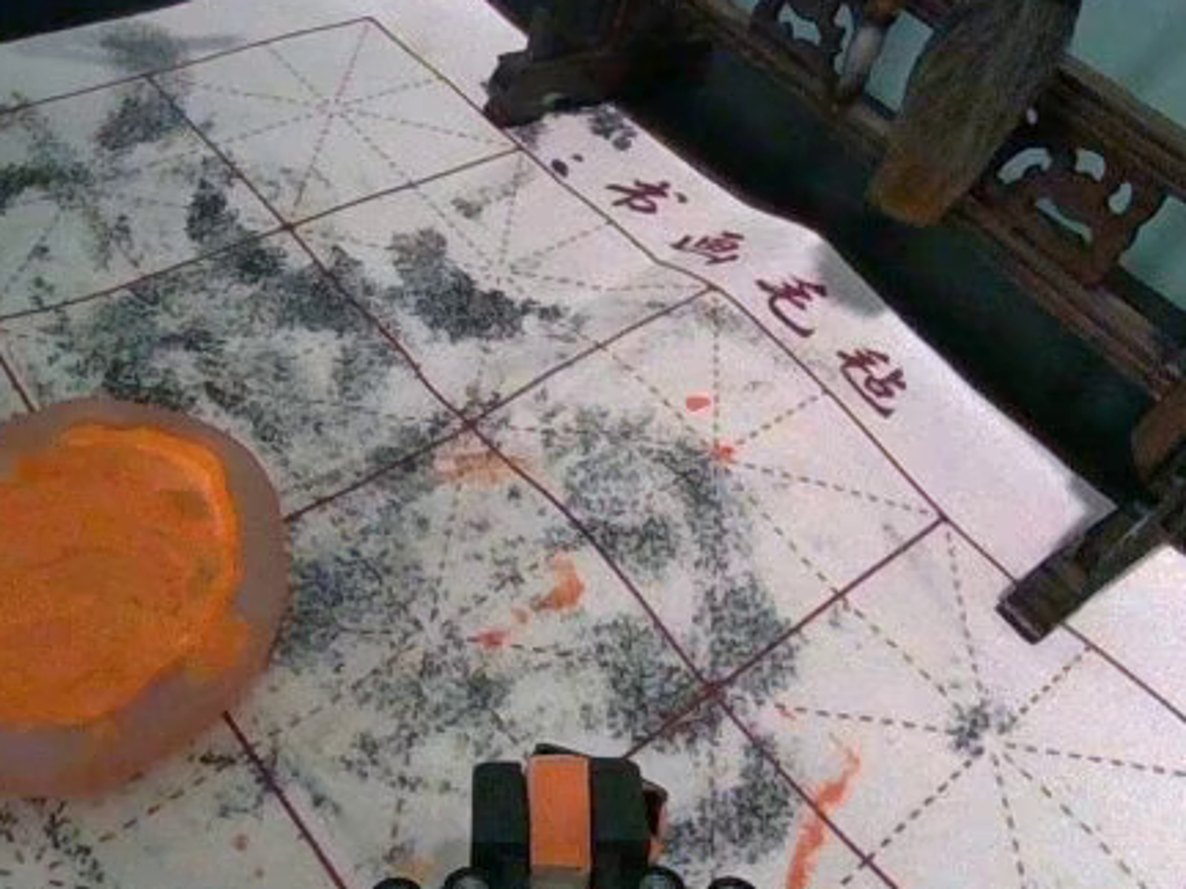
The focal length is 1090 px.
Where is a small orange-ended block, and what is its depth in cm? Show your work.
Pixel: (564, 821)
Opposite edges: (557, 755), (557, 871)
Size in pixels = 871 - 755 = 116 px
Physical size ≈ 1.6 cm
Depth = focal length · physical size / size in pixels = 1090 · 1.6 / 116 = 15.0 cm
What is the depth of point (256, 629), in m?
0.242
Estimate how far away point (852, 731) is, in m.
0.261
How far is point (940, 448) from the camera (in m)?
0.324
